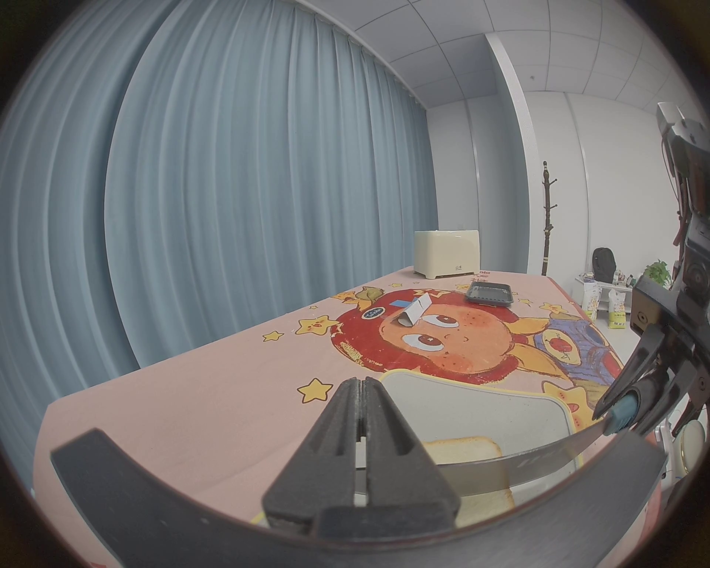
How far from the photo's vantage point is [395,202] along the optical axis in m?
1.69

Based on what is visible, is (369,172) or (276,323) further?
(369,172)

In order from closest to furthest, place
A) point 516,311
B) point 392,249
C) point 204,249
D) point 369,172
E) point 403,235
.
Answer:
point 516,311, point 204,249, point 369,172, point 392,249, point 403,235

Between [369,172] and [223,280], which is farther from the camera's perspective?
[369,172]

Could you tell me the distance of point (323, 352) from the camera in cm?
25.9

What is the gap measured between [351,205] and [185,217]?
96.3cm

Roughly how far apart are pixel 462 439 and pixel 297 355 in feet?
0.72

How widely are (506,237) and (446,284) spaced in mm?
2433

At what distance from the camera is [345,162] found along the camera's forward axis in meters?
1.16

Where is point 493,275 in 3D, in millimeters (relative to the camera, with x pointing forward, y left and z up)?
(597, -493, 24)

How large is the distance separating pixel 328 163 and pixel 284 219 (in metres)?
0.50

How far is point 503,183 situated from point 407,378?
2930 millimetres

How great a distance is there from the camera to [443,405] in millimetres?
149

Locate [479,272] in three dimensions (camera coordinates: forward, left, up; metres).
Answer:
(0.650, -0.469, 0.036)

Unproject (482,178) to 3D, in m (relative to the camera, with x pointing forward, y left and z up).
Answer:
(2.127, -1.718, 1.393)

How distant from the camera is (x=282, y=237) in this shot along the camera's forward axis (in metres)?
0.91

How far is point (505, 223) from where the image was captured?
209.3 centimetres

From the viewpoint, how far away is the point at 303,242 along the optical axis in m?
1.00

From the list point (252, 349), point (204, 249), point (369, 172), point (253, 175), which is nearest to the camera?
point (252, 349)

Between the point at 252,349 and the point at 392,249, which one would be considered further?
the point at 392,249

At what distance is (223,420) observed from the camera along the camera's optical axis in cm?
13.9

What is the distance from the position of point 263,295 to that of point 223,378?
701 mm

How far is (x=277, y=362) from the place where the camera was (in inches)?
9.37
